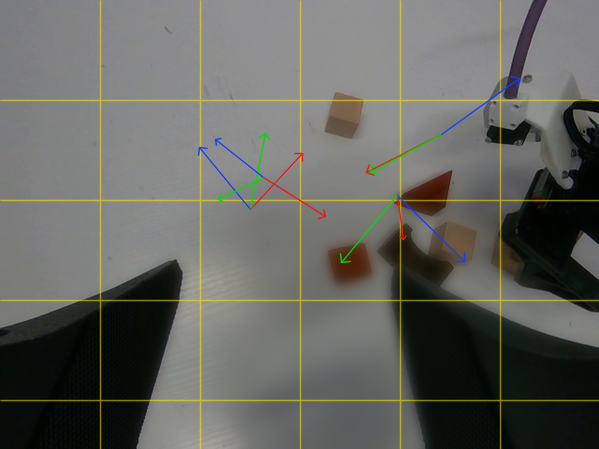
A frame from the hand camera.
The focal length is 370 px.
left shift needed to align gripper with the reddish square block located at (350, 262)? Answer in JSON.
{"value": false}

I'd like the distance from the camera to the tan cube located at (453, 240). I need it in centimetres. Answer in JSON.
{"value_cm": 33.7}

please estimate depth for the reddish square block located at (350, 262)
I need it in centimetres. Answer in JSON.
{"value_cm": 33.3}

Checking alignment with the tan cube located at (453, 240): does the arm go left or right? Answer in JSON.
{"value": "right"}

